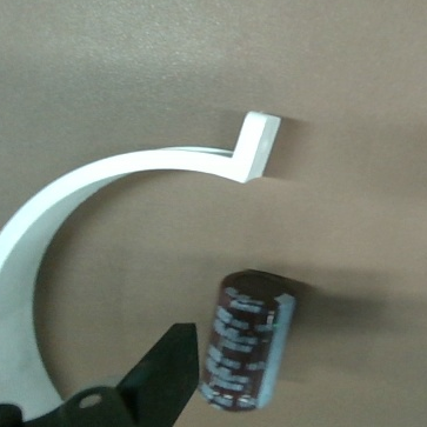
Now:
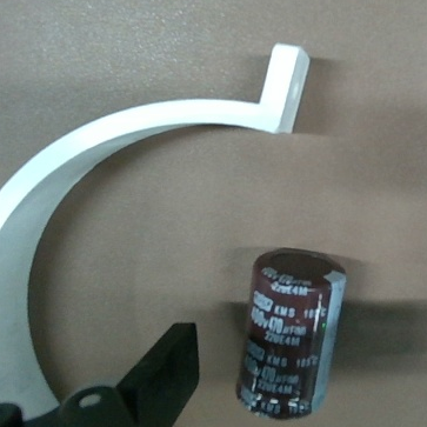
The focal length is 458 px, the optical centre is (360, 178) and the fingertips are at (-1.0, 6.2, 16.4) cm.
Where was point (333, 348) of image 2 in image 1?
[284, 355]
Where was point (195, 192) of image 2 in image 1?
[176, 219]
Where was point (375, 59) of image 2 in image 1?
[336, 122]
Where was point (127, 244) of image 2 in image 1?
[116, 261]
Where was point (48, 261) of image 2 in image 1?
[50, 274]
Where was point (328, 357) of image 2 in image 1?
[276, 362]
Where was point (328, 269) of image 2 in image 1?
[280, 292]
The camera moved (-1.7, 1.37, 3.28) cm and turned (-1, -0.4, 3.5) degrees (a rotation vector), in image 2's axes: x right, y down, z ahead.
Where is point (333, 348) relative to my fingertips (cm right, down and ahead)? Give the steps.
In image 1: (284, 355)
Lens distortion: small
With the camera's turn undone = (284, 355) rotated by (1, 0.4, -3.5) degrees = (298, 350)
Shift in x = 298 - 333 = -35 px
Pixels from centre = 298 - 360 = -62 px
Depth = (focal length · move right - pixels from centre · move ahead) / shift = (458 · (-1.7) - (-62) · 3.28) / (-35) = (-778.6 - (-203.36)) / (-35) = -575.24 / (-35) = 16.4 cm
Right of the camera = (x - centre x) · depth / focal length = (333 - 360) · 16.4 / 458 = -1.0 cm
Down from the camera = (y - centre y) · depth / focal length = (348 - 178) · 16.4 / 458 = 6.1 cm
Offset = (right, down, depth) - fingertips = (-1.0, 6.1, 16.4) - (-1.0, 6.2, 16.4) = (0.0, -0.1, 0.0) cm
Would the fingertips close on that exact spot? yes
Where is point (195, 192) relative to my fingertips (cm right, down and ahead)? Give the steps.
In image 1: (176, 219)
Lens distortion: small
With the camera's turn undone = (176, 219) rotated by (1, 0.4, -3.5) degrees = (183, 222)
Shift in y = 222 - 192 = 30 px
Pixels from centre = 222 - 178 = 44 px
Depth = (focal length · move down - pixels from centre · move ahead) / shift = (458 · 1.37 - 44 · 3.28) / 30 = (627.46 - 144.32) / 30 = 483.14 / 30 = 16.1 cm
Right of the camera = (x - centre x) · depth / focal length = (195 - 360) · 16.1 / 458 = -5.8 cm
Down from the camera = (y - centre y) · depth / focal length = (192 - 178) · 16.1 / 458 = 0.5 cm
Offset = (right, down, depth) - fingertips = (-5.8, 0.5, 16.1) - (-1.0, 6.2, 16.4) = (-4.8, -5.7, -0.3) cm
Would the fingertips close on that exact spot? no
